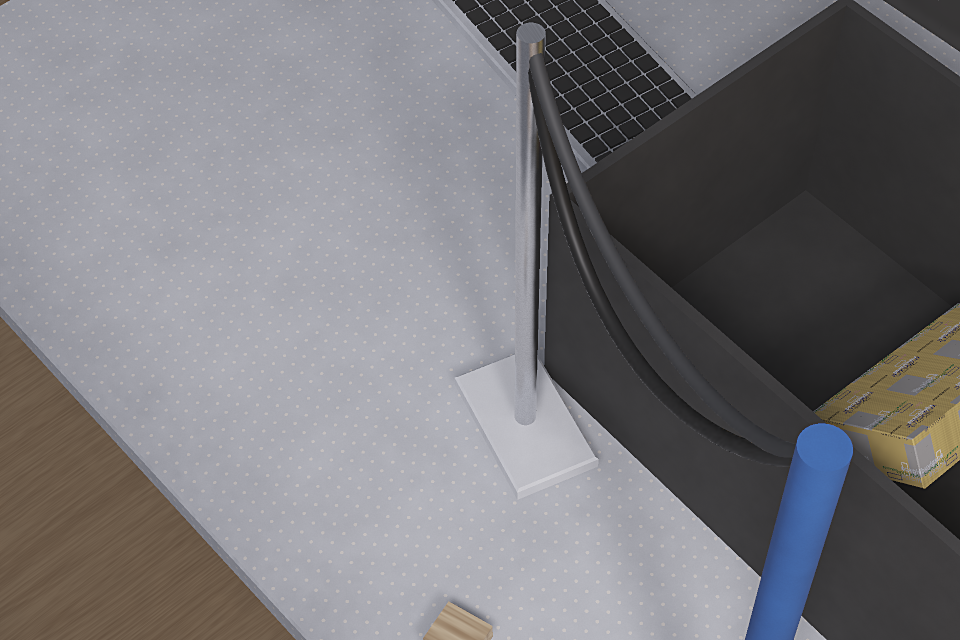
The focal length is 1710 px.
Is the point at x=676, y=85 farther from the camera than the point at x=376, y=577, or is it the other way around? -> The point at x=676, y=85 is further away.
Find which of the point at x=830, y=134 and the point at x=852, y=555 lies farther from the camera. -> The point at x=830, y=134 is farther.
If I'm looking through this camera, how far away is the point at x=176, y=494? A rough figure will do. -> Approximately 131 cm.
What's the range from the camera to the point at x=547, y=349? A rough figure will do. -> The point at x=547, y=349 sits about 134 cm away.
What is the distance between the camera and the point at x=950, y=88? A rough figure will do. -> About 125 cm from the camera.
How far is the point at x=176, y=494 to the point at x=852, y=555? A rough figure will do. -> About 51 cm apart.
What distance separates the point at x=676, y=85 from the point at x=547, y=349? A rough figure will do. -> Close to 32 cm.
How far would I have to move to get from the point at x=950, y=88 to the point at x=830, y=134 in a straight line? A rough figure will do. -> I'd say 16 cm.
